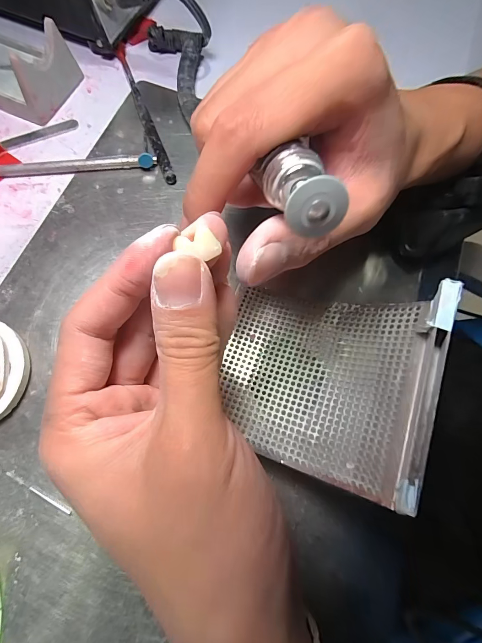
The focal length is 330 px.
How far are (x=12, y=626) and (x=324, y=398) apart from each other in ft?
0.644

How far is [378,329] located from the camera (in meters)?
0.187

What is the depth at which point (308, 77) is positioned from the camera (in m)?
0.105

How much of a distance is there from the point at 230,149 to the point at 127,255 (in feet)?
0.160

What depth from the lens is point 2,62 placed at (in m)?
0.254

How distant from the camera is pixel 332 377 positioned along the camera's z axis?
7.33 inches

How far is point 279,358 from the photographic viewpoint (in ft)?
0.659

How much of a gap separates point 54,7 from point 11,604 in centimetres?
42.4

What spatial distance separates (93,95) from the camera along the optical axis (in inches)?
10.39

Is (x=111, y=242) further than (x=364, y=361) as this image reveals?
Yes

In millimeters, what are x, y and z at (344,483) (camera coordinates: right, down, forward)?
(45, 73, 158)

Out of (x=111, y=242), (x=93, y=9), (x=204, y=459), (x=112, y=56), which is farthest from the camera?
(x=112, y=56)

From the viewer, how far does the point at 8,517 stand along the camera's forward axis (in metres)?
0.163

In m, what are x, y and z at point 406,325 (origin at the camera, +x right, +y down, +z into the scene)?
(0.080, 0.002, 0.179)

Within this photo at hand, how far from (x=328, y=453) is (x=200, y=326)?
0.349 ft

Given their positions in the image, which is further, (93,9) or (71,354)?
(93,9)

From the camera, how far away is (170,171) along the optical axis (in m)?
0.238

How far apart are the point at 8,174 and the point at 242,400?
0.240m

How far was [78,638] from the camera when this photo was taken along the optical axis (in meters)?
0.154

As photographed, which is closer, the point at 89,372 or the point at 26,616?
the point at 89,372

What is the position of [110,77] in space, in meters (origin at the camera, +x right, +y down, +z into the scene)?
(-0.118, -0.218, 0.275)

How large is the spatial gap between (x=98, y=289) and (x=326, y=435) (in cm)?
13.3

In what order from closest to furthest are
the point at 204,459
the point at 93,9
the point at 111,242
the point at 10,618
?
1. the point at 204,459
2. the point at 10,618
3. the point at 111,242
4. the point at 93,9
